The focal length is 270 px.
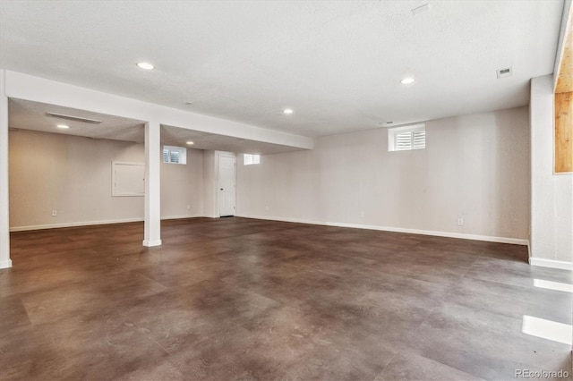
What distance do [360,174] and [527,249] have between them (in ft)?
12.5

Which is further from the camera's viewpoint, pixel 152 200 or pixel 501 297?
pixel 152 200

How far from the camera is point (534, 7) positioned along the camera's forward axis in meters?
2.37

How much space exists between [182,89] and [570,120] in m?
5.54

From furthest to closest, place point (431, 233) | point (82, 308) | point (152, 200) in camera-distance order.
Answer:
1. point (431, 233)
2. point (152, 200)
3. point (82, 308)

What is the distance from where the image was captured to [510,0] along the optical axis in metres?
2.28

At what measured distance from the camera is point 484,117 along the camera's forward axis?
561 cm

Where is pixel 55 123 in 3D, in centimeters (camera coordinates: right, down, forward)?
(-484, -140, 572)

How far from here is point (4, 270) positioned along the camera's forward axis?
3604mm

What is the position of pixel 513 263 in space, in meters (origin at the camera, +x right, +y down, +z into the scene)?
(3.27, 1.05, 3.93)

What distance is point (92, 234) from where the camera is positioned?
638 centimetres

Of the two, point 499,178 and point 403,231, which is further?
point 403,231

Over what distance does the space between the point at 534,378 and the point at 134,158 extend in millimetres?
9992

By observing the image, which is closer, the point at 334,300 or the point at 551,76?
the point at 334,300

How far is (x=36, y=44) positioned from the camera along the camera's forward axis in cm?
293

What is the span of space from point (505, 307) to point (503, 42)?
2709 millimetres

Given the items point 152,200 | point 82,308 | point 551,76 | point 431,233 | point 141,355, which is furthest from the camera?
point 431,233

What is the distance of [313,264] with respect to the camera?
3912mm

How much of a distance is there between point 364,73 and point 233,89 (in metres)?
1.99

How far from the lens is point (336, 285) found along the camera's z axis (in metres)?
3.05

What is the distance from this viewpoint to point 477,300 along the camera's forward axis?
263 cm

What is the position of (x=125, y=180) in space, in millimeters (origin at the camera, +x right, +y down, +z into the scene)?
(-5167, -331, 8766)

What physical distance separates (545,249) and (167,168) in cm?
1000
